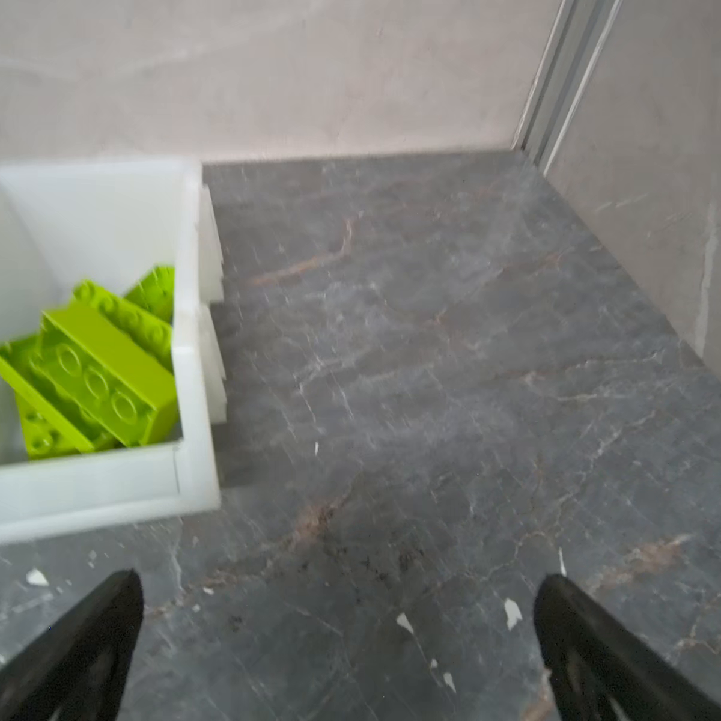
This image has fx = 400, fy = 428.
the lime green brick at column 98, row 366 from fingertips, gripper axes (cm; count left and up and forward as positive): (10.3, 0.6, 9.6)
